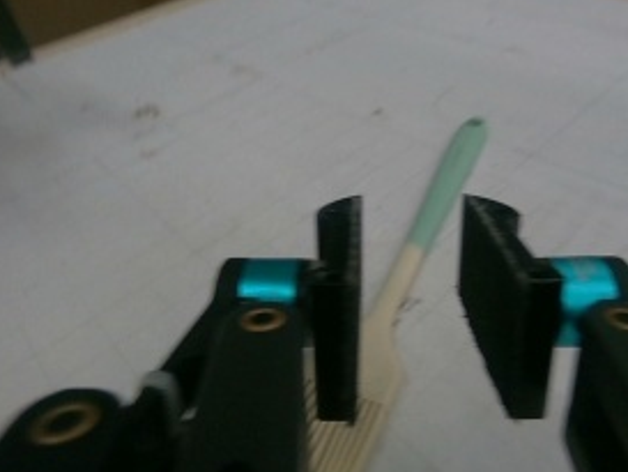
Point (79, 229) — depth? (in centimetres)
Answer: roughly 25.7 centimetres
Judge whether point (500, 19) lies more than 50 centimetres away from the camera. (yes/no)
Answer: no
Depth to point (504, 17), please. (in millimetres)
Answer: roughly 375 millimetres
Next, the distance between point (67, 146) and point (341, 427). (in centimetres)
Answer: roughly 25.8 centimetres
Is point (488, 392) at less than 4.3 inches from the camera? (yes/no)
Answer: no
